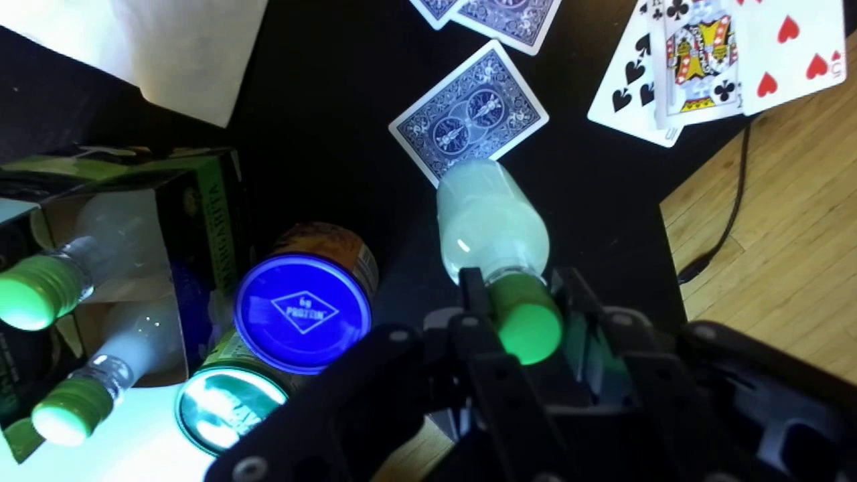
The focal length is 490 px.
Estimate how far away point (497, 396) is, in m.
0.09
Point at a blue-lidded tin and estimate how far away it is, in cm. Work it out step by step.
Position in the image: (308, 290)
Opposite edges: (257, 356), (363, 242)
Apparent size = √((363 − 257)² + (356 − 242)²) = 156 px
Real size ≈ 10.2 cm
Depth = focal length × real size / apparent size = 490 × 10.2 / 156 = 32.0 cm
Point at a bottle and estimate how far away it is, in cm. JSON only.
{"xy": [141, 350], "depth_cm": 25.7}
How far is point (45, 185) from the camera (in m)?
0.25
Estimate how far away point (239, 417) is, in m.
0.35
